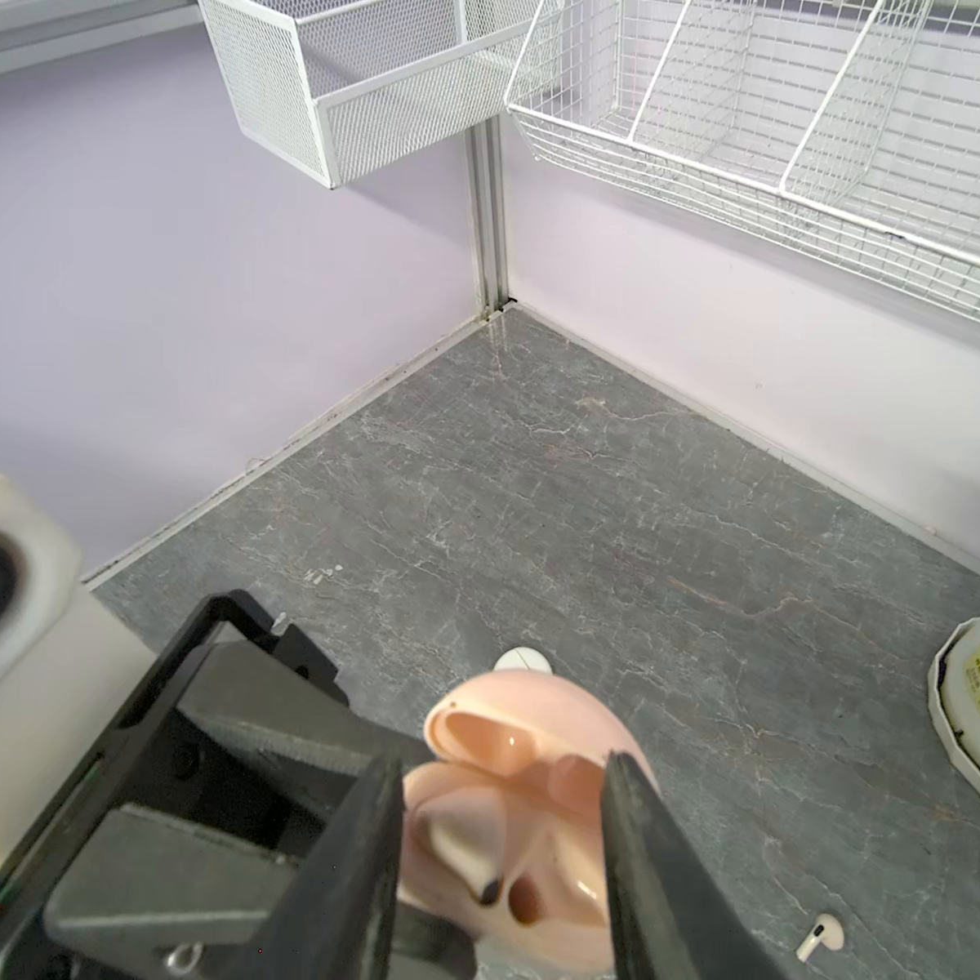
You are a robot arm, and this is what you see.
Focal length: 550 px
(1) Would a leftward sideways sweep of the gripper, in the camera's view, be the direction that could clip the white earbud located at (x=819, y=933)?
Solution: no
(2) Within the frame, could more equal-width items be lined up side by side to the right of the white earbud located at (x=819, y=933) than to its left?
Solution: no
